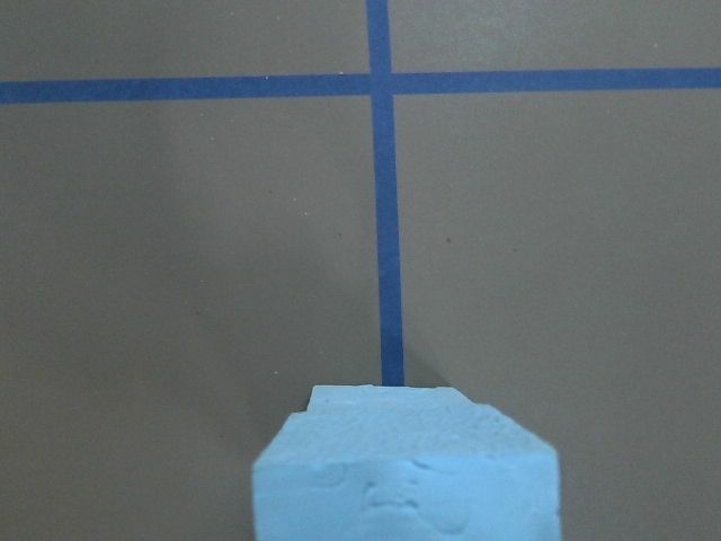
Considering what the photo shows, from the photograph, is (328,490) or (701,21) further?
(701,21)

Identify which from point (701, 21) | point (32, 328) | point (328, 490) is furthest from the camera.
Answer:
point (701, 21)

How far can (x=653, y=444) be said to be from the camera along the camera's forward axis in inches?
9.13

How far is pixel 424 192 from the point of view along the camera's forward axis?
0.768 feet

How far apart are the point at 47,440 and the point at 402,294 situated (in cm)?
16.4

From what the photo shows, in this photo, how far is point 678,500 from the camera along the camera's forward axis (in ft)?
0.757

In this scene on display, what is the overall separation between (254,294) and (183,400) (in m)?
0.054

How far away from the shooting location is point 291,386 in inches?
8.93

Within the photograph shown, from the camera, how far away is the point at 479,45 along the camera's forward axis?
239mm

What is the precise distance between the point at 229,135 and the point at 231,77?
27 millimetres

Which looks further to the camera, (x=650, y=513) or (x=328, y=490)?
(x=650, y=513)

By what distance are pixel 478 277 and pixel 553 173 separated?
0.194 feet

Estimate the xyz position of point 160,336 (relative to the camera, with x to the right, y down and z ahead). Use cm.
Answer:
(-8.6, 2.7, 22.6)

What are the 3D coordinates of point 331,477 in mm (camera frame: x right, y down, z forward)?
(-6, 41, 105)

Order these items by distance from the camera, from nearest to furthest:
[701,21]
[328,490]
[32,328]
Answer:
1. [328,490]
2. [32,328]
3. [701,21]

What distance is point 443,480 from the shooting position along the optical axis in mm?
108

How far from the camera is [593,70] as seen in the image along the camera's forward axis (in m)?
0.240

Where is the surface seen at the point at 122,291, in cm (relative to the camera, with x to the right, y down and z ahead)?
(-10.3, 0.8, 22.6)

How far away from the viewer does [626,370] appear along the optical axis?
0.233m

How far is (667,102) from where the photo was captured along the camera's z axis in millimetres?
241

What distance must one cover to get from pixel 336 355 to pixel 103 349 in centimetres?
10.0

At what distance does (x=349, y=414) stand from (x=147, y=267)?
0.400ft
